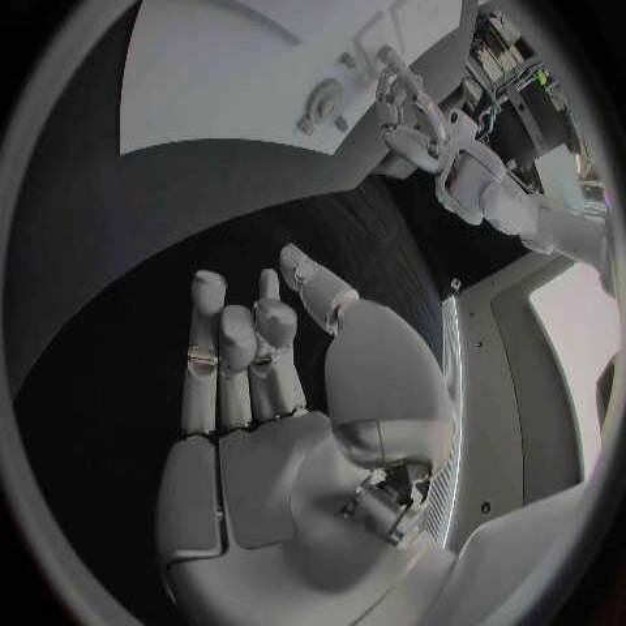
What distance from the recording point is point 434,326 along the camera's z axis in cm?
232.3

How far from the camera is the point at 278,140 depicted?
21.2 centimetres

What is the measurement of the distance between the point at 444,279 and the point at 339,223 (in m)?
2.56

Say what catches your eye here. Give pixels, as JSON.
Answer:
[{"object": "board", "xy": [249, 67]}]

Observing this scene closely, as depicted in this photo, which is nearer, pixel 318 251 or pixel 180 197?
pixel 180 197

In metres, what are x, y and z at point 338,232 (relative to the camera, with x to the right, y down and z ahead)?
(0.248, -0.508, 1.347)

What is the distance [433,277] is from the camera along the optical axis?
2.76 metres

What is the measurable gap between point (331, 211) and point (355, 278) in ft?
1.61

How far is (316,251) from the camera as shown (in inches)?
44.84

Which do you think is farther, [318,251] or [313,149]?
[318,251]

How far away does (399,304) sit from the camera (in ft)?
5.56

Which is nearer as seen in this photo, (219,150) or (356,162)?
(219,150)

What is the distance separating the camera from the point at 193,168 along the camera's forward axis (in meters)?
0.16

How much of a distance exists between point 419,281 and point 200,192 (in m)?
2.71

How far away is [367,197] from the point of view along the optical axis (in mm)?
1847

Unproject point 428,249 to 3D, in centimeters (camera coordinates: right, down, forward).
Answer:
(217.9, -89.3, 265.0)

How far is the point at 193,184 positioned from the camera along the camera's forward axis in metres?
0.17

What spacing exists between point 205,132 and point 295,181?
0.877 feet
